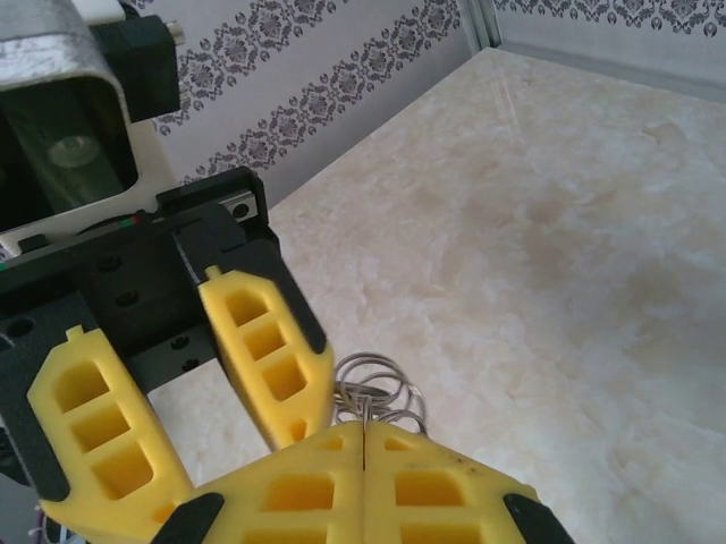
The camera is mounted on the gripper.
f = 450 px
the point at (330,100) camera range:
0.716 m
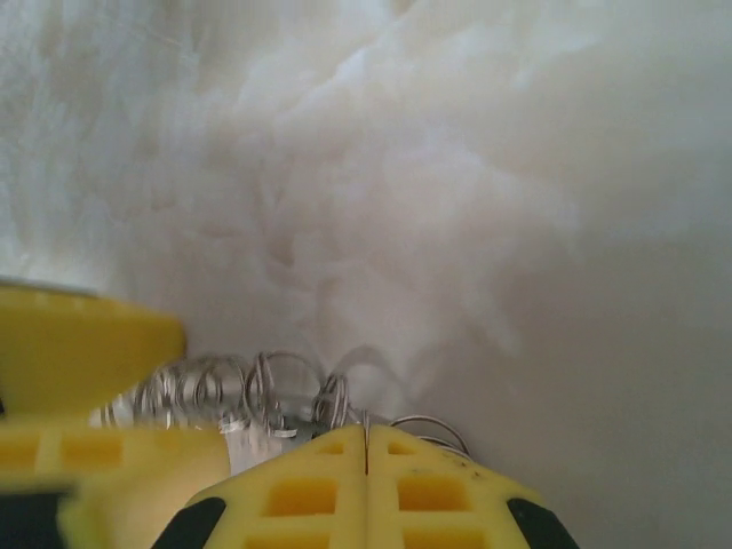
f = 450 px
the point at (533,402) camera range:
0.092 m
